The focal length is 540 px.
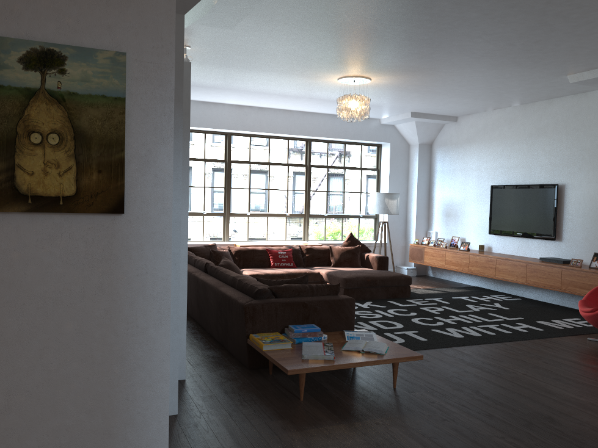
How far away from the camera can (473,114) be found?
947cm

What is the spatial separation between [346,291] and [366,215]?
3444 millimetres

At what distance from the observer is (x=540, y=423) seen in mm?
3526

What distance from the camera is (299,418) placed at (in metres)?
3.49

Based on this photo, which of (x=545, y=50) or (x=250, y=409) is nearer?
(x=250, y=409)

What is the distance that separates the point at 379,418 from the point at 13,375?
2.33m

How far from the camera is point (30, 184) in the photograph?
1.91m

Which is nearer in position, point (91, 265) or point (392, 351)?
point (91, 265)

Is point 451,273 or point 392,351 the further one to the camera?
point 451,273

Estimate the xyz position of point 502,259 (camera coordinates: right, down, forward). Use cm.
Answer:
(309, 53, 824)

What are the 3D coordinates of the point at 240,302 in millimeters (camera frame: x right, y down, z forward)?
(-481, 651, 4483)

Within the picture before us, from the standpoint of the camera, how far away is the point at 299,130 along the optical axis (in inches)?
382

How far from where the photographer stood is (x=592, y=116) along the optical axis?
7.36 metres

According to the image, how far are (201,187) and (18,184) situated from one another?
7550 mm

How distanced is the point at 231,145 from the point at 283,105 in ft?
3.90

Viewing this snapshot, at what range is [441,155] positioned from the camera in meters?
10.3

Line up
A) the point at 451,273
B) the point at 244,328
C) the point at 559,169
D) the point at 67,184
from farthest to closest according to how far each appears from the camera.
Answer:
the point at 451,273 > the point at 559,169 > the point at 244,328 > the point at 67,184

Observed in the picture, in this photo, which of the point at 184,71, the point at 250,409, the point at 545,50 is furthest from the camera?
the point at 545,50

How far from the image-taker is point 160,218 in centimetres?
212

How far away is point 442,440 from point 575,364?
2315mm

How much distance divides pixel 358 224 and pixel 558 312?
435 centimetres

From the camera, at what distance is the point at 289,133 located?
9.63 m

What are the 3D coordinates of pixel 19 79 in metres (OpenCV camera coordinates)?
(-0.97, -0.50, 1.88)
